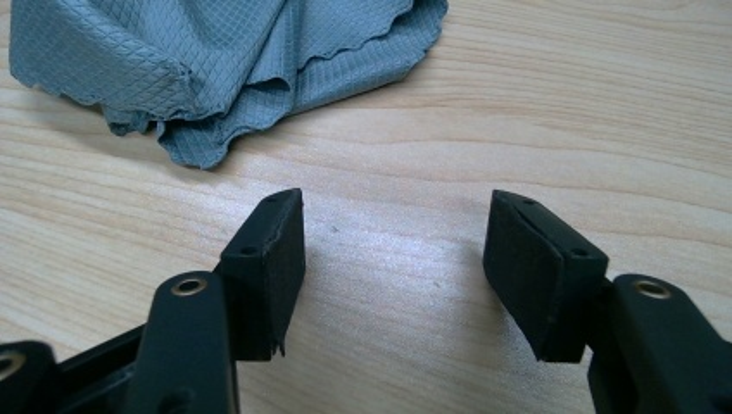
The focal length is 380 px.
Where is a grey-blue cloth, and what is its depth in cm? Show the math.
Position in the image: (206, 68)
Edges: (25, 84), (385, 84)
Size in the image = 385 − 25 = 360 px
Physical size ≈ 12.6 cm
Depth = focal length × physical size / size in the image = 380 × 12.6 / 360 = 13.3 cm
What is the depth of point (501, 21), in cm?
16.3
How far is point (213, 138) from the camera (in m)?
0.124
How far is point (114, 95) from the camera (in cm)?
11.7
